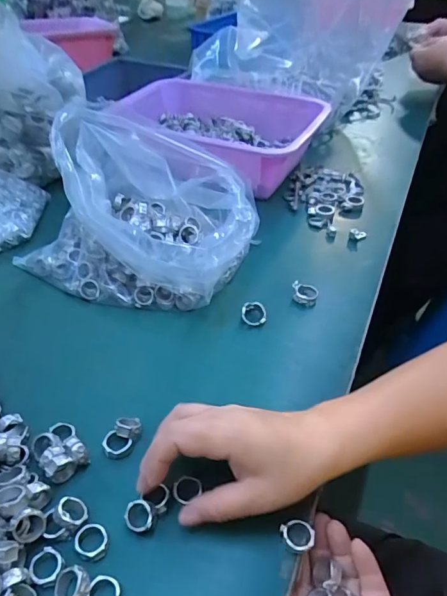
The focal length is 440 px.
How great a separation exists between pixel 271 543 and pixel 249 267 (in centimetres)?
31.8

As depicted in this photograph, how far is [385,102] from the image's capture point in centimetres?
93.8

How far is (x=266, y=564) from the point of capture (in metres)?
0.268

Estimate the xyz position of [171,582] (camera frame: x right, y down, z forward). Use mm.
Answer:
(-33, 183, 257)

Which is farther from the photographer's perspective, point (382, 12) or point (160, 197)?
point (382, 12)

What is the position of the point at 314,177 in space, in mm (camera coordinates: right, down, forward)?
(135, -172, 703)

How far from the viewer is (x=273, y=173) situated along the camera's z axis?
2.008 ft

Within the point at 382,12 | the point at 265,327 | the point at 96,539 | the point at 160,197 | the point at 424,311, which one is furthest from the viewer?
the point at 424,311

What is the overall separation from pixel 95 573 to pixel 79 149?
39.8 cm

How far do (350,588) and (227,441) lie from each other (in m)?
0.141

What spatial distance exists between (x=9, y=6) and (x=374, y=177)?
1009 millimetres

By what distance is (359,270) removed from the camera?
536 mm

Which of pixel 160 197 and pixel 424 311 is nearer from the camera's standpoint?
pixel 160 197

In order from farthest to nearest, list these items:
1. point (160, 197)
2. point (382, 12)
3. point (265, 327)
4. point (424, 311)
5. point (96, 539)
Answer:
point (424, 311)
point (382, 12)
point (160, 197)
point (265, 327)
point (96, 539)

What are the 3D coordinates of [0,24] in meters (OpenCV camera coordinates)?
(-0.265, -0.318, 0.569)

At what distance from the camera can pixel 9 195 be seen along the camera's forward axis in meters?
0.579

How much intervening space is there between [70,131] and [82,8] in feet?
3.007

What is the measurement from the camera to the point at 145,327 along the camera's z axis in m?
0.452

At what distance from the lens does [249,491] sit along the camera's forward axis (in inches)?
10.53

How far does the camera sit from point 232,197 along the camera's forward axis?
0.473 m

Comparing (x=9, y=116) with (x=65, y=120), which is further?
(x=9, y=116)

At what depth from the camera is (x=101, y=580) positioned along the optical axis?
247 millimetres

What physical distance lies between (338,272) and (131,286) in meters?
0.242
